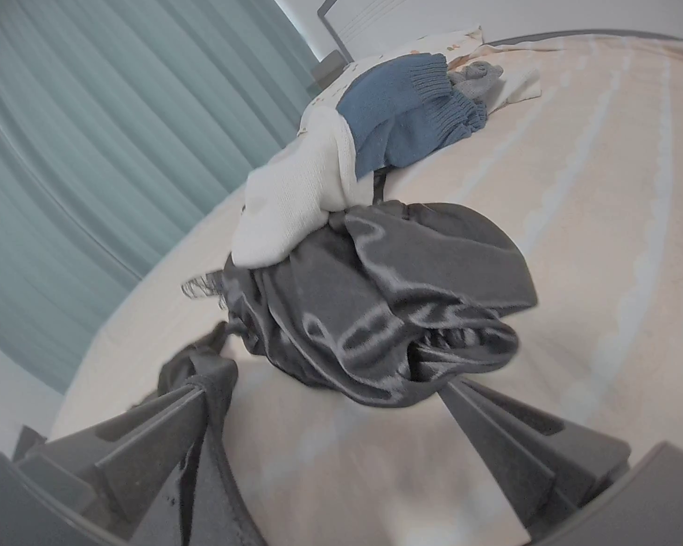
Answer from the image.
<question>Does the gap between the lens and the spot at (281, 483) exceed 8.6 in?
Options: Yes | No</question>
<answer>No</answer>
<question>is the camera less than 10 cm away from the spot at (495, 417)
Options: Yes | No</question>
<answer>Yes</answer>
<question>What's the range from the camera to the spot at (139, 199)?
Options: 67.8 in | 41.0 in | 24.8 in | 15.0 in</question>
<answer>41.0 in</answer>
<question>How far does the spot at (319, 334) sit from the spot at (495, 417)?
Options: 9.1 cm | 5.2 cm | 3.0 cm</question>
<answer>9.1 cm</answer>
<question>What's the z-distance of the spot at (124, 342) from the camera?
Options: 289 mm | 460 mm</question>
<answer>460 mm</answer>
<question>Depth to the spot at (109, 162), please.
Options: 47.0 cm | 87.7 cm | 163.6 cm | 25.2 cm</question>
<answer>87.7 cm</answer>
